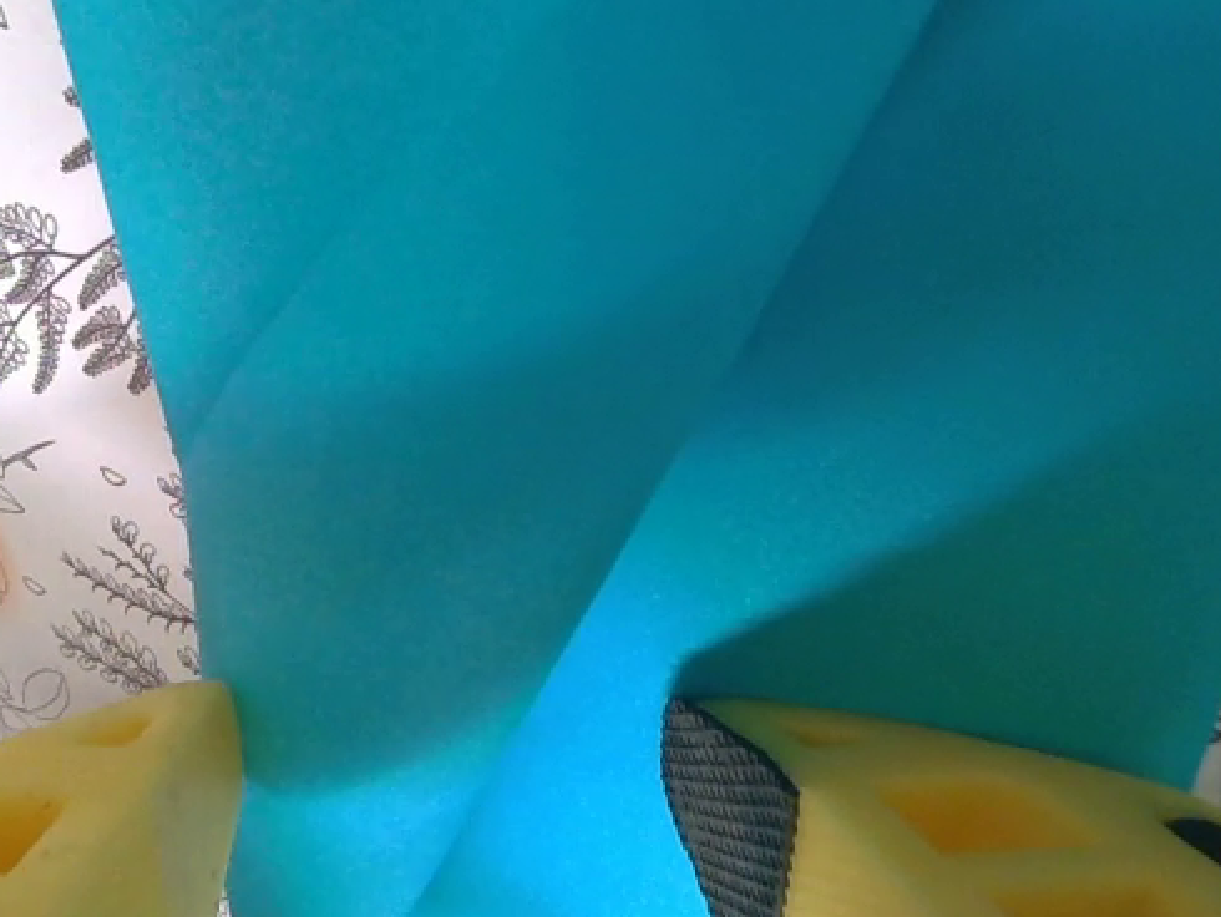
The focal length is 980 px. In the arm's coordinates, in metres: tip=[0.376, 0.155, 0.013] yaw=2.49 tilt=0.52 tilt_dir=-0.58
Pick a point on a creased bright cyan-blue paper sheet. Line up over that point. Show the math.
Creased bright cyan-blue paper sheet: at (487, 63)
Going straight down, the gripper lands at: (487, 709)
Offset right in the image ~ -0.001 m
Offset up in the image ~ 0.061 m
Image right, in the arm's axes = (cos(yaw), sin(yaw)) = (cos(2.49), sin(2.49)) = (-0.795, 0.606)
Image up, in the arm's axes = (-sin(yaw), cos(yaw)) = (-0.606, -0.795)
Move = offset right * image right + offset up * image up = -0.001 * (-0.795, 0.606) + 0.061 * (-0.606, -0.795) = (-0.036, -0.049) m
Target = tip + move = (0.376, 0.155) + (-0.036, -0.049) = (0.340, 0.106) m
Distance to move = sqrt((-0.036)**2 + (-0.049)**2) = 0.061 m
Lined up before moving (within 0.02 m)? 0.061 >= 0.02, so no
